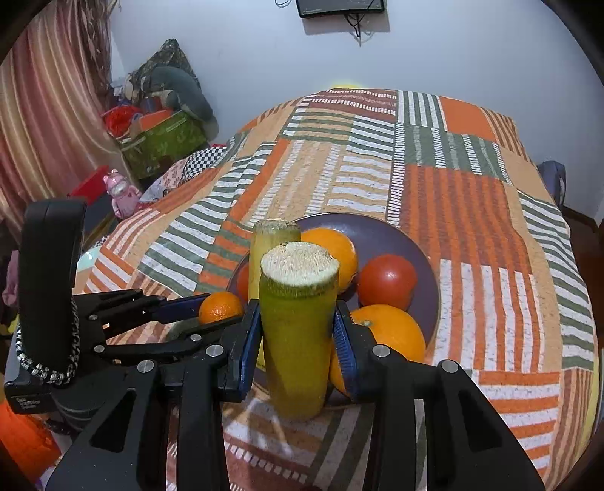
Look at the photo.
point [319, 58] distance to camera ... 867 mm
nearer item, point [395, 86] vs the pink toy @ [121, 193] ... The pink toy @ [121, 193]
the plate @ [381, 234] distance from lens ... 221 mm
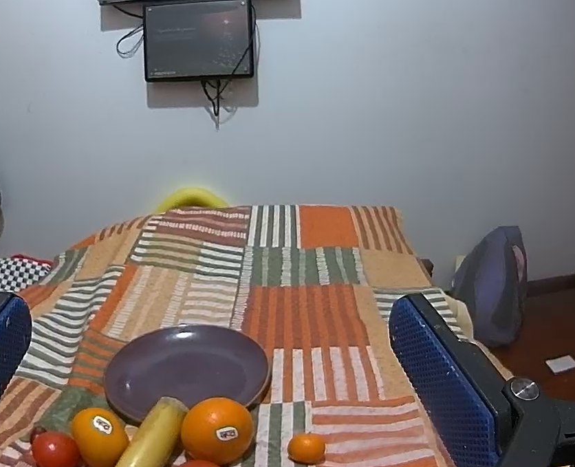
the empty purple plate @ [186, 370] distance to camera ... 490 mm
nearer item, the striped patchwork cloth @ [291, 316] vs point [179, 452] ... Point [179, 452]
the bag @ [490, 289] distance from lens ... 1447 mm
